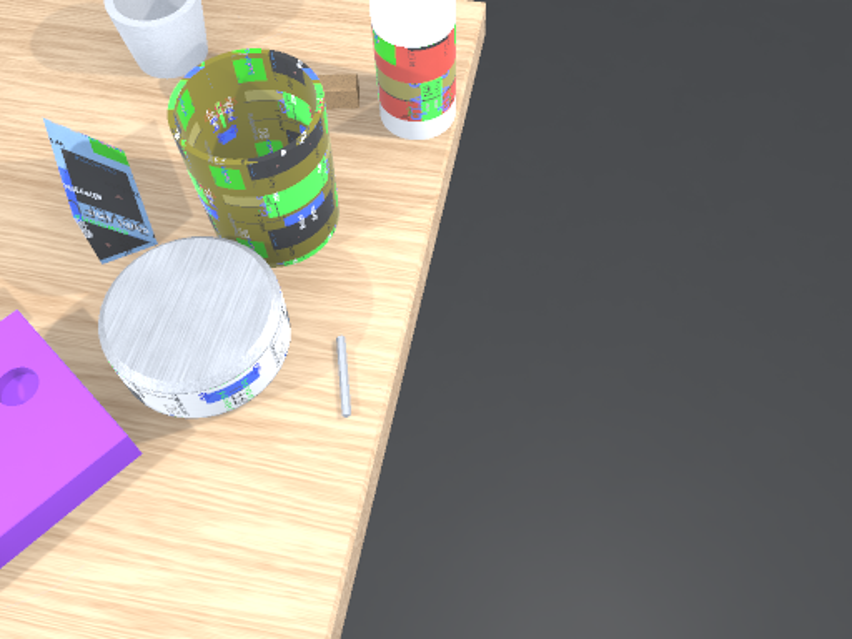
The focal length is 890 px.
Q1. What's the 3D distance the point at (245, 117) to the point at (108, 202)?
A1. 8 cm

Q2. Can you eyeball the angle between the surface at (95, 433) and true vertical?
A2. 90°

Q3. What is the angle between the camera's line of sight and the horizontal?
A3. 60°

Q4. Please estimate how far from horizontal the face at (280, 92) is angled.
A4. 89°

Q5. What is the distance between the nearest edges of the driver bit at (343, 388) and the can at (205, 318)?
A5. 2 cm

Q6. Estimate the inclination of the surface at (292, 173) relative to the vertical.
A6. 1°

